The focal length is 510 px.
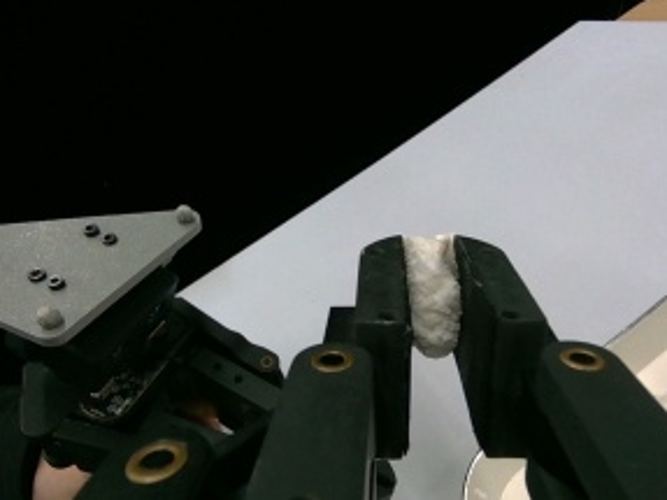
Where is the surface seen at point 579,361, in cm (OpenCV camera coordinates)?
(3.5, 1.6, 6.8)

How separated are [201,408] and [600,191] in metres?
0.252

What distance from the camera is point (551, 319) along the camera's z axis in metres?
0.243

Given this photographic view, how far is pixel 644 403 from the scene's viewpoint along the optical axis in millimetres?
57

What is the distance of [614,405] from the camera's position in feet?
0.189

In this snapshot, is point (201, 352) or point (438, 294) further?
point (201, 352)

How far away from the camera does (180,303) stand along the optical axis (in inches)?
8.33

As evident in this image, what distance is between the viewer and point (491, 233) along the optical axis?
32.0cm

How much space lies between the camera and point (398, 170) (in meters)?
0.459

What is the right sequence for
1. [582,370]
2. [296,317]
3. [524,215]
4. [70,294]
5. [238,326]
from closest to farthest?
[582,370]
[70,294]
[524,215]
[296,317]
[238,326]

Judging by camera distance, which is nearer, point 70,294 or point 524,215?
point 70,294

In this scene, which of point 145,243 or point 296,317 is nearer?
point 145,243

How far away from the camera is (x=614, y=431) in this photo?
0.053m

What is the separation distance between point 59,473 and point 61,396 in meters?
0.066

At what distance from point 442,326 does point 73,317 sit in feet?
0.342

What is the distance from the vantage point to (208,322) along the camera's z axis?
0.211 metres

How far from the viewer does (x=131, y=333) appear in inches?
6.88

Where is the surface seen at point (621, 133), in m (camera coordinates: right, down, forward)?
(0.196, -0.079, 0.325)

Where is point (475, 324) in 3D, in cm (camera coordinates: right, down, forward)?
(2.5, 1.3, 8.5)

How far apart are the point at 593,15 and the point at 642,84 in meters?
0.979

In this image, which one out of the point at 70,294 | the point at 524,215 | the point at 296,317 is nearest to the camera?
the point at 70,294

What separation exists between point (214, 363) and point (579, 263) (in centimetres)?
19.1

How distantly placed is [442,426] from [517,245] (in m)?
0.124
